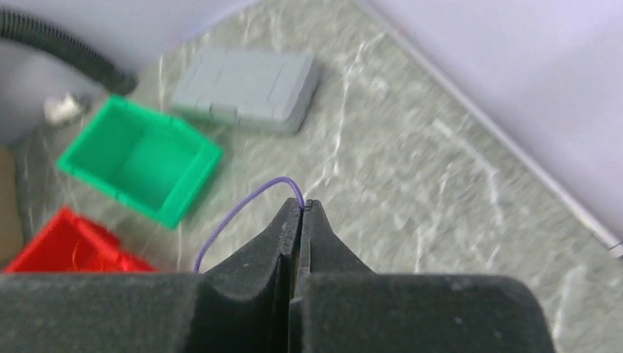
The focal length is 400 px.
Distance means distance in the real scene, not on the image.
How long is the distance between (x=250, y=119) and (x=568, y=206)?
1.275 ft

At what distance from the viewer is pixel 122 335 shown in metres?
0.03

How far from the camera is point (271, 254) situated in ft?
0.30

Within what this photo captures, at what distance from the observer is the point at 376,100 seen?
21.09 inches

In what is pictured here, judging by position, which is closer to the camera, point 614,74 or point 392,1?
point 614,74

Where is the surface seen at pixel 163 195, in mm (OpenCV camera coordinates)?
(-204, 26, 545)

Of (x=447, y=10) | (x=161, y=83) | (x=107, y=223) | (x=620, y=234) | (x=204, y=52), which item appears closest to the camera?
(x=620, y=234)

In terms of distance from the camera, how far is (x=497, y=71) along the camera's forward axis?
459 mm

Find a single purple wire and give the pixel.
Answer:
[238,208]

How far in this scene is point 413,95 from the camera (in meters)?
0.52

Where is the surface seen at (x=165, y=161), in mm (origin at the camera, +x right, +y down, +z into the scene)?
(-211, -23, 572)

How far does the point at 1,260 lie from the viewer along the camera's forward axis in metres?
0.55

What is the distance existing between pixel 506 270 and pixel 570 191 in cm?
13.8

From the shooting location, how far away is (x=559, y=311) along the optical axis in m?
0.37

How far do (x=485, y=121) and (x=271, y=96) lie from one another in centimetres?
27.4

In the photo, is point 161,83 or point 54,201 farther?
point 161,83

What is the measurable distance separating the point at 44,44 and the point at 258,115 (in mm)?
328

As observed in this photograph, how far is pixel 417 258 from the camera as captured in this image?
42.8 cm
